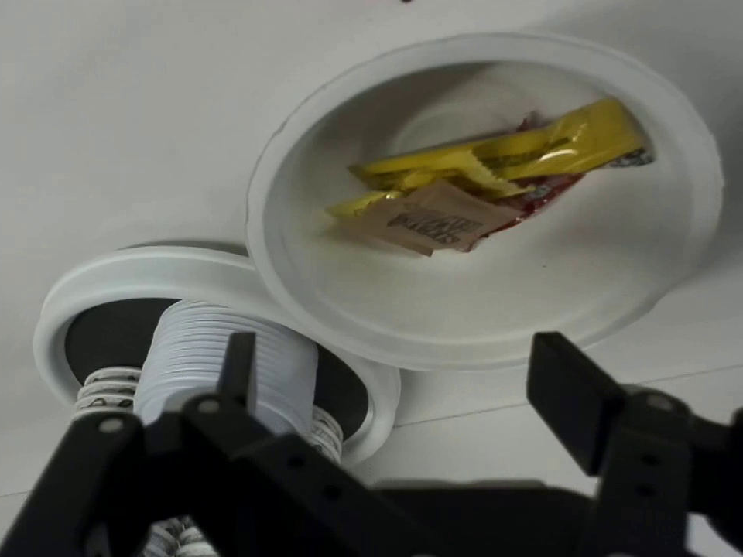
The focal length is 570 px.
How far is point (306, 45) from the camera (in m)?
0.207
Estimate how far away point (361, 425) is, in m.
0.357
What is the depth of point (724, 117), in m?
0.203
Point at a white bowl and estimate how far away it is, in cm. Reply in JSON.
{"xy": [570, 273], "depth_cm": 23.2}
